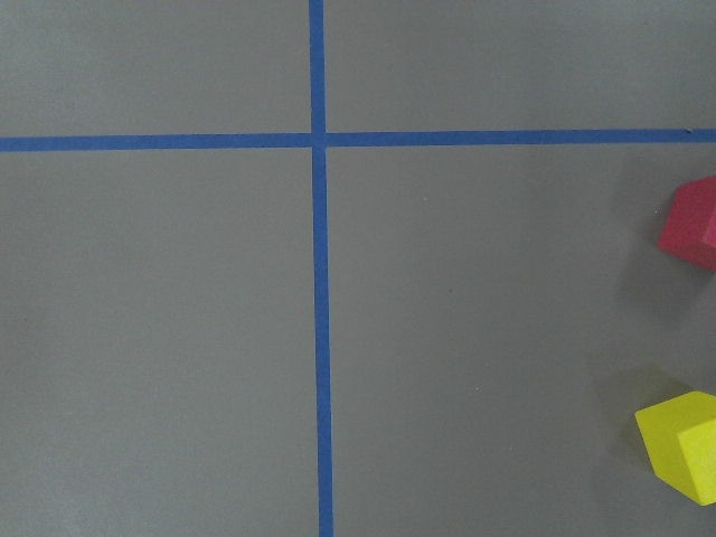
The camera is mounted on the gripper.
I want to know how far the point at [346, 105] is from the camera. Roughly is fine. About 368 mm from the camera.
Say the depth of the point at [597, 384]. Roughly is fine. Around 373 mm.
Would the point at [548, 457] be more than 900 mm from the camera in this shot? nope
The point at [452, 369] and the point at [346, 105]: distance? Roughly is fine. They're about 202 mm apart.
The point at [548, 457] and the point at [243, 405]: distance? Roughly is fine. I get 221 mm.
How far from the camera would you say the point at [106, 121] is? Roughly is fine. Estimated at 364 mm.
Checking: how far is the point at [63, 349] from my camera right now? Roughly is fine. About 364 mm.
